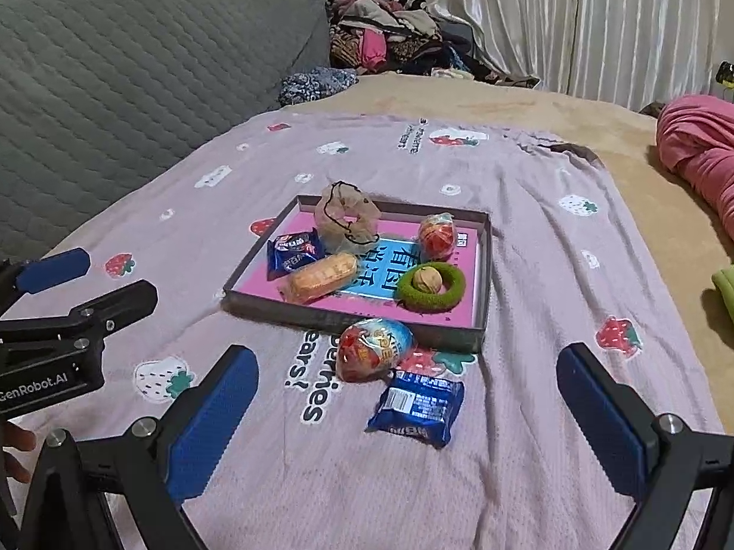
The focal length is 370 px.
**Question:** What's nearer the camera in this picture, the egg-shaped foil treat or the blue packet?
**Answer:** the egg-shaped foil treat

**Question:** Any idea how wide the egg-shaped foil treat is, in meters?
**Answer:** around 0.069 meters

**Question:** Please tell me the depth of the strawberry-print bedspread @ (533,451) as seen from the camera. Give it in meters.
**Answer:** around 0.256 meters

